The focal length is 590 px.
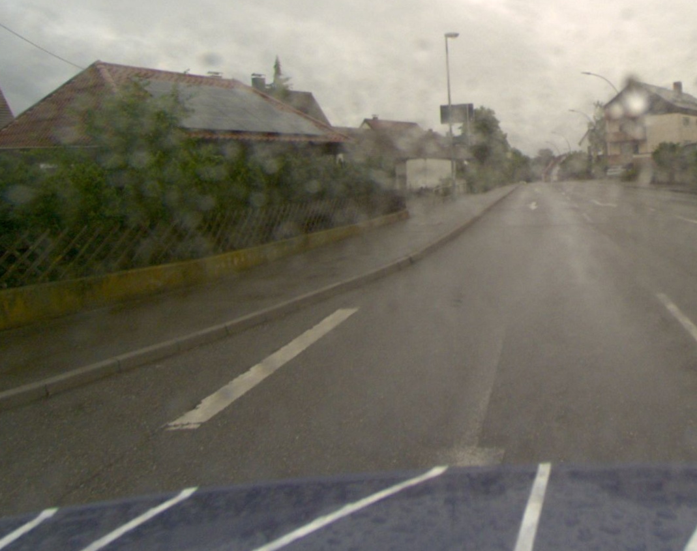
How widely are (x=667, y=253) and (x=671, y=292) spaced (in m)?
3.18

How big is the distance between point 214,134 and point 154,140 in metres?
5.55

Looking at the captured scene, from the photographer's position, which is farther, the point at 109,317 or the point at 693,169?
the point at 693,169

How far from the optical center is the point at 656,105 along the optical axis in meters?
58.6

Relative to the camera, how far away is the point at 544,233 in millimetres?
13404

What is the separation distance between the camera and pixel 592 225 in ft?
47.8

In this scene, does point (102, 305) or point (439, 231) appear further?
point (439, 231)

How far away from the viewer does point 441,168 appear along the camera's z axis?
37.4 metres

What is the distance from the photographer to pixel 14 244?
759 centimetres

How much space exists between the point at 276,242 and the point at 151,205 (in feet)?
8.62

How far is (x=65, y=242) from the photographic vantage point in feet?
26.7

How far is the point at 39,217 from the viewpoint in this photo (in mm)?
7627

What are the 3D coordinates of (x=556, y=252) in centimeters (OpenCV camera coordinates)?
(381, -34, 1059)

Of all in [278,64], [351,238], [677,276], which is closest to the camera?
[677,276]

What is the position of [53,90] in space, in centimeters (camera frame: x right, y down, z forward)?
(-818, -563, 2059)

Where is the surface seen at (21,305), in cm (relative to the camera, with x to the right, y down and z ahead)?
(-309, 20, 764)

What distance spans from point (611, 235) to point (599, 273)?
4668mm

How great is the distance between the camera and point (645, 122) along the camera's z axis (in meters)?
59.9

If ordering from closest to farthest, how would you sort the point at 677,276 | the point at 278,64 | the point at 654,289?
the point at 654,289 → the point at 677,276 → the point at 278,64

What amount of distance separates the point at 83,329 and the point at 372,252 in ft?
16.2

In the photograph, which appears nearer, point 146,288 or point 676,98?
point 146,288

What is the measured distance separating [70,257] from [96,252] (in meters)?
0.29

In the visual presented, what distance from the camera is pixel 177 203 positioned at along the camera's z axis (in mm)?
9251
